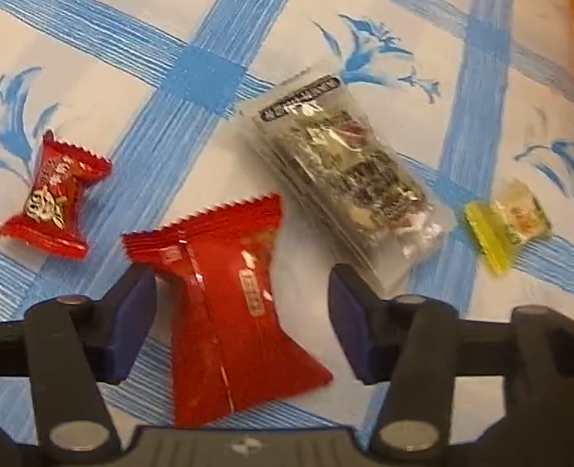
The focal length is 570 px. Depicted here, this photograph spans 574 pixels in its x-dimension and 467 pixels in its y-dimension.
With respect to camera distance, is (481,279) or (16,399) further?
(481,279)

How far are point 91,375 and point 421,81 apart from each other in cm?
22.4

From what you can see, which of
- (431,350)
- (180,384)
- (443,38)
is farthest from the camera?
(443,38)

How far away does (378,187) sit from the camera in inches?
7.95

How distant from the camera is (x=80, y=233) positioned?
0.580 feet

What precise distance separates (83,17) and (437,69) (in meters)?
0.171

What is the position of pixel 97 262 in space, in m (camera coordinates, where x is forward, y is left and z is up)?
(0.185, 0.064, -0.011)

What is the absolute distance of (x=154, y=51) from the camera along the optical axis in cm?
22.2

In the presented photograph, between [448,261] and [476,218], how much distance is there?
0.022 meters

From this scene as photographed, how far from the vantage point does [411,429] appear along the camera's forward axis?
67 millimetres

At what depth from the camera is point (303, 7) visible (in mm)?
254

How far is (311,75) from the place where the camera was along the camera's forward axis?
0.710ft

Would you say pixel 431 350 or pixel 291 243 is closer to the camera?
pixel 431 350

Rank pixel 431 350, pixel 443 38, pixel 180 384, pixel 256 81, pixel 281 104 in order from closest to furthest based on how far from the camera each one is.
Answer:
pixel 431 350 < pixel 180 384 < pixel 281 104 < pixel 256 81 < pixel 443 38

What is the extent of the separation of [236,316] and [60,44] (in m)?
0.139

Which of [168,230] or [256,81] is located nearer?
[168,230]

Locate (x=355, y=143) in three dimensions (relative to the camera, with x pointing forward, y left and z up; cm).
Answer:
(20.7, -2.6, 3.3)

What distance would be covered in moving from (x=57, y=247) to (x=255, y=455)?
130 mm

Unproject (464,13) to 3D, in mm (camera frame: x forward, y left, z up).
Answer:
(288, -102, 120)

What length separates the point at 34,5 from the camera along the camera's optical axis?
0.214 metres

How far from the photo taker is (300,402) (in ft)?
0.617

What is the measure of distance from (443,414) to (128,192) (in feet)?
0.506

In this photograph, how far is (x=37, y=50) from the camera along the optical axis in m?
0.207
